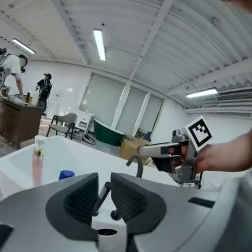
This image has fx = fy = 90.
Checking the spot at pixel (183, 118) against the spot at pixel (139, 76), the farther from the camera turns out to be the spot at pixel (183, 118).
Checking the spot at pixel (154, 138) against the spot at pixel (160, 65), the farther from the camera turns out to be the spot at pixel (154, 138).
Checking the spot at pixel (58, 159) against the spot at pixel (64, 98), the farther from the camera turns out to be the spot at pixel (64, 98).
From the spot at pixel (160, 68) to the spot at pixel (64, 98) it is 13.1 ft.
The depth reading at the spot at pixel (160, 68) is 8.6 ft.
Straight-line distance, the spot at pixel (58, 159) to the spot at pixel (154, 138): 13.1 ft.
